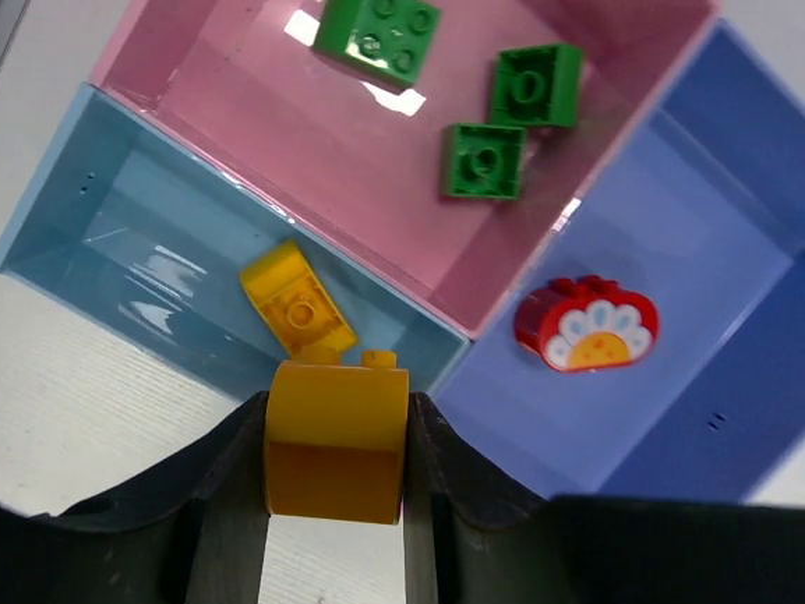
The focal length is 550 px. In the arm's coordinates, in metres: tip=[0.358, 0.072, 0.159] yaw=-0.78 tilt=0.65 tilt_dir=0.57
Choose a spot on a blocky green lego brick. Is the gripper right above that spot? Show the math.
Blocky green lego brick: pixel (536, 77)
Where the gripper would land: (332, 405)
Gap right in the image ≈ 0.100 m
Gap up in the image ≈ 0.106 m
Image right, in the arm's axes = (cos(yaw), sin(yaw)) = (cos(-0.78), sin(-0.78)) = (0.711, -0.703)
Image up, in the arm's axes = (-sin(yaw), cos(yaw)) = (0.703, 0.711)
Move = gap right × image right + gap up × image up = 0.100 × (0.711, -0.703) + 0.106 × (0.703, 0.711) = (0.146, 0.005) m
Goal = tip + move = (0.358, 0.072) + (0.146, 0.005) = (0.504, 0.077) m
Length of the move = √(0.146² + 0.005²) = 0.146 m
Lined up (within 0.02 m)? 0.146 ≥ 0.02, so no
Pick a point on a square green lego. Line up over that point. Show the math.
Square green lego: pixel (480, 154)
Where the gripper would land: (332, 405)
Gap right in the image ≈ 0.082 m
Gap up in the image ≈ 0.075 m
Image right, in the arm's axes = (cos(yaw), sin(yaw)) = (cos(-0.78), sin(-0.78)) = (0.711, -0.703)
Image up, in the arm's axes = (-sin(yaw), cos(yaw)) = (0.703, 0.711)
Move = gap right × image right + gap up × image up = 0.082 × (0.711, -0.703) + 0.075 × (0.703, 0.711) = (0.111, -0.004) m
Goal = tip + move = (0.358, 0.072) + (0.111, -0.004) = (0.469, 0.068) m
Length of the move = √(0.111² + (-0.004)²) = 0.111 m
Lined up before the move (within 0.02 m)? 0.111 ≥ 0.02, so no
